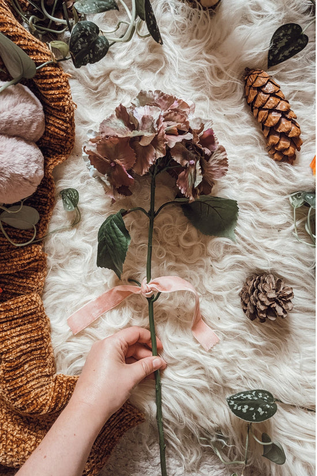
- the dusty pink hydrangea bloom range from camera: 60.8 cm
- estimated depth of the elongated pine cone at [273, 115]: 66.2 cm
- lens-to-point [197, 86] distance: 69.6 cm
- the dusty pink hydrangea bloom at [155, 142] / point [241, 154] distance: 14.0 cm
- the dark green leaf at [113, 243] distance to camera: 64.4 cm
